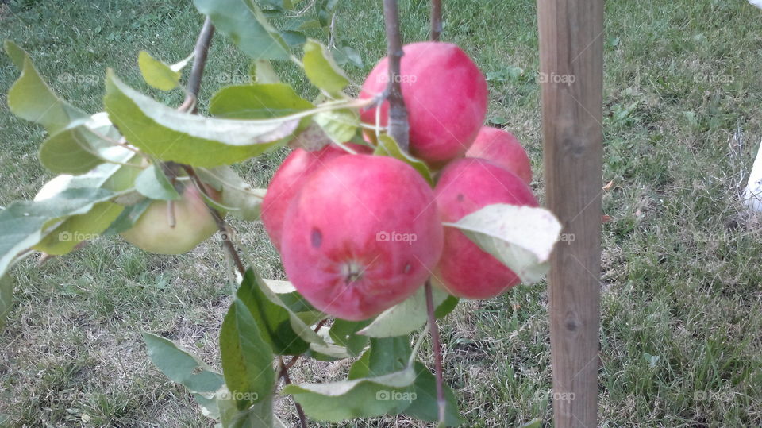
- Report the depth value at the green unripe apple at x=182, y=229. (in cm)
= 49.4
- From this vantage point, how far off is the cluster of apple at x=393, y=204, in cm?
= 39.5
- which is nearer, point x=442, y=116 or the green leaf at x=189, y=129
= green leaf at x=189, y=129
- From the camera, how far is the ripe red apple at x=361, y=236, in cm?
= 39.4
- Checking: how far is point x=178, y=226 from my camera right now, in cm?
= 49.1
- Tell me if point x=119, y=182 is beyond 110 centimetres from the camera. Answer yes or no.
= no
